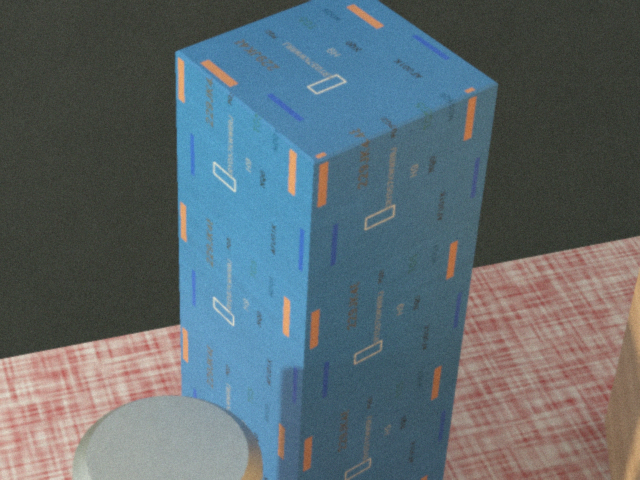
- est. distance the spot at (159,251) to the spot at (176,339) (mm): 442
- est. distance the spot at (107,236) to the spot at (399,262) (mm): 610
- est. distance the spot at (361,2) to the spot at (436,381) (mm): 135
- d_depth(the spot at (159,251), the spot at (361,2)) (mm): 597
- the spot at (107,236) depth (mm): 1084
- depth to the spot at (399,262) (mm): 499
